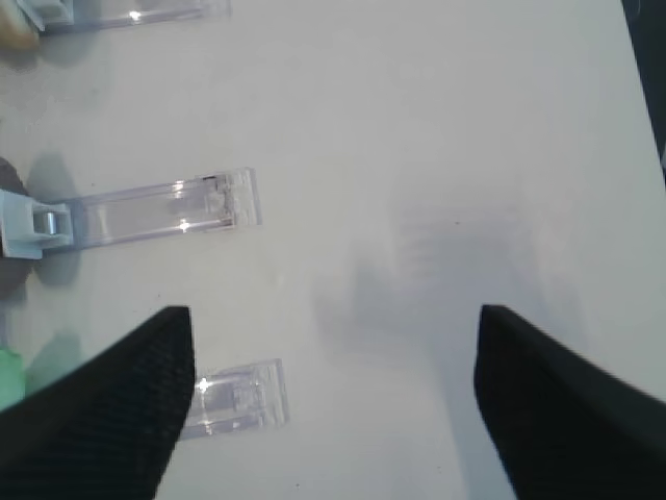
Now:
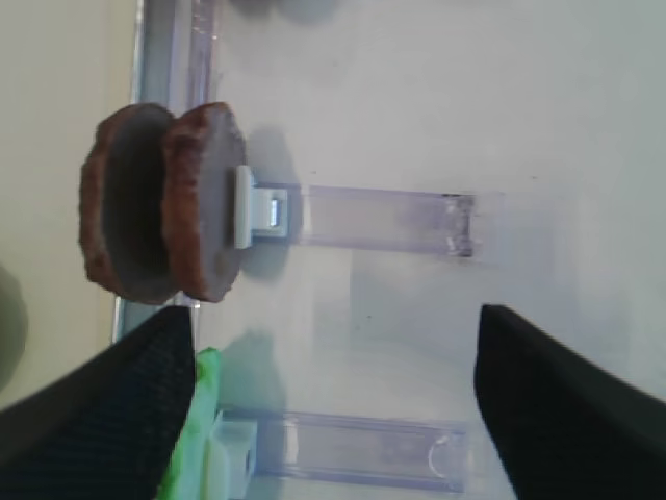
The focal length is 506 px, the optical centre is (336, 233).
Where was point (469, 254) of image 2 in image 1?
[232, 223]
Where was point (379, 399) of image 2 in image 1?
hidden
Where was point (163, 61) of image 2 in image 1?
out of view
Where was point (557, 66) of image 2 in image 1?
[272, 58]
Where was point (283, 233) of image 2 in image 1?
[69, 241]
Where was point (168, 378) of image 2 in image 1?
on the gripper
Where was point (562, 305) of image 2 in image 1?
[318, 246]
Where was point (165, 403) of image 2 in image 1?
on the gripper
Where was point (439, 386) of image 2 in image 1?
[232, 339]
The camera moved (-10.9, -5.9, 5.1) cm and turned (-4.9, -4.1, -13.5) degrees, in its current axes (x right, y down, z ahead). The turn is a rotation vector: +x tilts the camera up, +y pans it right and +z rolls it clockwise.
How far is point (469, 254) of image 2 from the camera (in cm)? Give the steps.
Same point in image 1: (232, 223)
Lens distortion: small
Without the rotation = (232, 223) rotated by (4.9, 4.1, 13.5) degrees = (279, 161)
Disparity in x = 279 - 469 = -190 px
Pixels from centre = 279 - 336 = -57 px
Depth = (focal length * move right - pixels from centre * move ahead) / disparity = (506 * (-10.9) - (-57) * 5.1) / (-190) = (-5515.4 - (-290.7)) / (-190) = -5224.7 / (-190) = 27.5 cm
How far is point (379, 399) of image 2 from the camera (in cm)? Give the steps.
Same point in image 1: hidden, so can't triangulate
Estimated depth ≈ 27.7 cm
